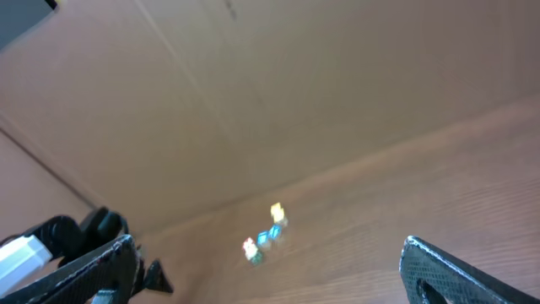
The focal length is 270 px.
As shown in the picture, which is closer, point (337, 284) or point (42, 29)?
point (337, 284)

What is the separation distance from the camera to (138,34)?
70.0 cm

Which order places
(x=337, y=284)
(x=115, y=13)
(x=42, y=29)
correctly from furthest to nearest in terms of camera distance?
(x=42, y=29) → (x=115, y=13) → (x=337, y=284)

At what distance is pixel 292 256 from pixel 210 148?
1.362ft

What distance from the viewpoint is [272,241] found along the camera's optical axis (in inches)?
28.96

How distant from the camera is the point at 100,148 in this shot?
0.934 meters

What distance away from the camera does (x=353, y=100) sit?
742 millimetres

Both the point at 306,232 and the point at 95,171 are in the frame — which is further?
the point at 95,171

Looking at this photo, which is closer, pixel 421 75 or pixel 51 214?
pixel 421 75

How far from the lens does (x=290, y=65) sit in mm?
706

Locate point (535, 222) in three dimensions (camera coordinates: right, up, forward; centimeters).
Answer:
(46.9, -12.5, 47.6)

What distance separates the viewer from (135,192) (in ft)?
3.413

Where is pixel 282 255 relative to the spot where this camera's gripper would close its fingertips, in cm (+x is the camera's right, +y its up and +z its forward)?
(3.8, -23.4, 60.9)

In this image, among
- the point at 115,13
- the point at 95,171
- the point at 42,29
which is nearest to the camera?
the point at 115,13

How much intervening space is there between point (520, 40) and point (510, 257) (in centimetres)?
49.5

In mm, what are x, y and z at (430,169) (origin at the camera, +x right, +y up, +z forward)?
(406, -46, 676)

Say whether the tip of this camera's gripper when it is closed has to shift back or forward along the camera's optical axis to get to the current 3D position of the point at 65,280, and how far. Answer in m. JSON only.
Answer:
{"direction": "back", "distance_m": 0.032}

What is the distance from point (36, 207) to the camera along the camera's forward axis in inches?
39.09

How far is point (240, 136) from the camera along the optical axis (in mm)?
843

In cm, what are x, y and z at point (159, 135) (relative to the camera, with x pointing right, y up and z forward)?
(-34.4, 4.9, 87.4)

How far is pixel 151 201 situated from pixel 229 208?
0.320 metres

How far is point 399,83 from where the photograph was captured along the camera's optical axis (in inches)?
27.77

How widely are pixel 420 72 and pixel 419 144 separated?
19.9cm

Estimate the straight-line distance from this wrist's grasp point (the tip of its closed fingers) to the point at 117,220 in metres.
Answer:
0.571

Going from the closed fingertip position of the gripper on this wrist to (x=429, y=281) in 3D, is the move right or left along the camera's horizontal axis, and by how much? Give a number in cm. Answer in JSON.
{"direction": "right", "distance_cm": 4.7}

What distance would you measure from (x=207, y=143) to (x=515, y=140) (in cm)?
79.4

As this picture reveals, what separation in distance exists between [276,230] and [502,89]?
0.687 m
